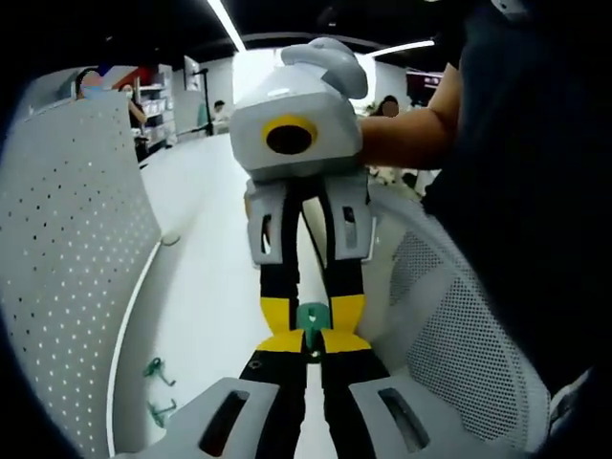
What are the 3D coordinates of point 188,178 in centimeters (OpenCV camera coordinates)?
(-51.2, -24.0, 73.2)

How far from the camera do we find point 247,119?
0.266ft

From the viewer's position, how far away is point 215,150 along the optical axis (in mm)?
1079

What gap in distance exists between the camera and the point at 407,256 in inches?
9.25

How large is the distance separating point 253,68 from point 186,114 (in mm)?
2002

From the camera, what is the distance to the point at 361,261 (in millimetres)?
124

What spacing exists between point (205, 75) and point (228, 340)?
7.261 ft

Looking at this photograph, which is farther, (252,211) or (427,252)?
(427,252)

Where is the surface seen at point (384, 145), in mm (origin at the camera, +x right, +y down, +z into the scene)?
(94, -110, 223)

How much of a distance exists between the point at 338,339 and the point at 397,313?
17.7cm

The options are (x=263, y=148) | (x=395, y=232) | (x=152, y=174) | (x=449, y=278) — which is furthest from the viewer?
(x=152, y=174)

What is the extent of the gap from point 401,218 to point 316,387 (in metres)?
0.239

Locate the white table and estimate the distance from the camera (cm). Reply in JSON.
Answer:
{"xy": [225, 287], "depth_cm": 31.8}

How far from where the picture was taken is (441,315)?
0.557ft

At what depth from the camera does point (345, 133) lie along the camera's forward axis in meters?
0.095

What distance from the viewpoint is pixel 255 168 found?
0.117m

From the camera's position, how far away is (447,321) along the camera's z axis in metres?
0.161

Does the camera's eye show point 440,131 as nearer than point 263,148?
No
